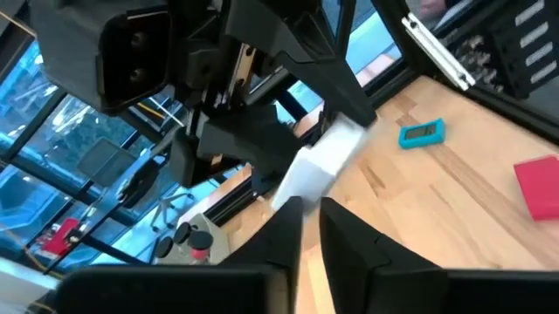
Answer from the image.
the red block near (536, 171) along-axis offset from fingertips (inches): 6.6
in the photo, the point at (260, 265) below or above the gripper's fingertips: below
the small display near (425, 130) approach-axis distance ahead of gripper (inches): 12.5
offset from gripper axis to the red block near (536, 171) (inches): right 9.8, down 2.1
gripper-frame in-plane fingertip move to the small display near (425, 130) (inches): right 8.0, down 1.9
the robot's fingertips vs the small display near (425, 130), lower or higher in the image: lower
